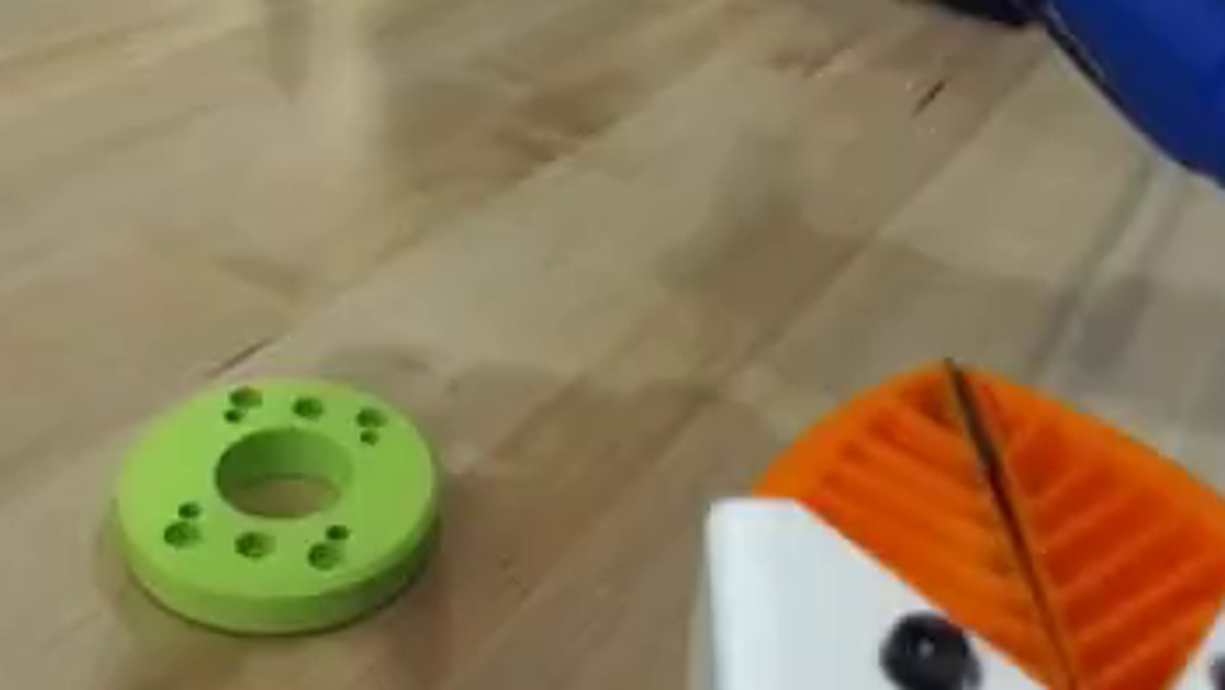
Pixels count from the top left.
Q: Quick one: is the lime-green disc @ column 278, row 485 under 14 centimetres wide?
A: yes
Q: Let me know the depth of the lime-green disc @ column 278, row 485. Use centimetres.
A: 38.3
